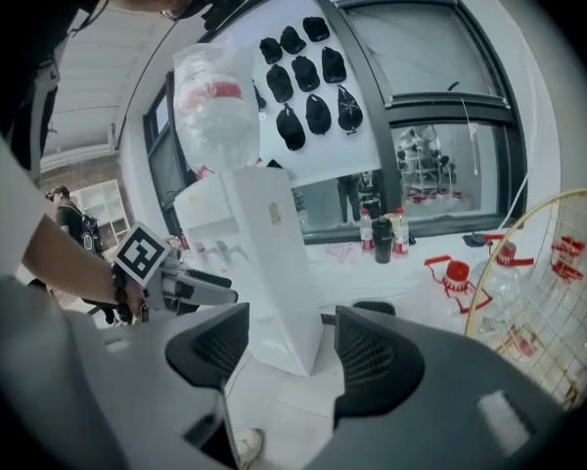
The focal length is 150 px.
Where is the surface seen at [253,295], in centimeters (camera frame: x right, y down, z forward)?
(-12.6, 19.2, 44.2)

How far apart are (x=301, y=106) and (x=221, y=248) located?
2.975ft

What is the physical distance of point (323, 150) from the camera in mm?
781

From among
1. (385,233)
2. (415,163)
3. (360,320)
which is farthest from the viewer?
(415,163)

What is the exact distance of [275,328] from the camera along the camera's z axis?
0.419 meters

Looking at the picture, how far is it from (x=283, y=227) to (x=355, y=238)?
0.562 meters

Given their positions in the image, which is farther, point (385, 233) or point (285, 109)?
point (285, 109)

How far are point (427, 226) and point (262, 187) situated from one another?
2.974 ft

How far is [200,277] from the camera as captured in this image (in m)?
0.239

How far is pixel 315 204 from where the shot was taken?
1016mm

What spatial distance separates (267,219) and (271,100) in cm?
91.8

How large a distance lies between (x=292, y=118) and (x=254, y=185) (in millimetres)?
685

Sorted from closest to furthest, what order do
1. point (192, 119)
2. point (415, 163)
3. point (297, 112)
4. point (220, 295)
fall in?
point (220, 295) < point (192, 119) < point (415, 163) < point (297, 112)

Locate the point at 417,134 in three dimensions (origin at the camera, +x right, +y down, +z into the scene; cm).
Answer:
(66.6, -54.0, 55.6)

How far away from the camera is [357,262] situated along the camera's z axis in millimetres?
658

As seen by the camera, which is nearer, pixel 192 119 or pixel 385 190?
pixel 192 119

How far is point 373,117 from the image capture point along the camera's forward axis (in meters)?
0.538

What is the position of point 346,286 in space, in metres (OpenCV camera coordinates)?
(0.251, 0.243, 0.652)

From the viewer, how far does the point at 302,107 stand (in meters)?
0.710

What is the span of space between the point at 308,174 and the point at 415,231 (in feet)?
2.336

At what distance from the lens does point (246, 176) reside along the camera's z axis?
0.316 metres

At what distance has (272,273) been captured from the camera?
377 millimetres

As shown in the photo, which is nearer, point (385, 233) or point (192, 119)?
point (192, 119)
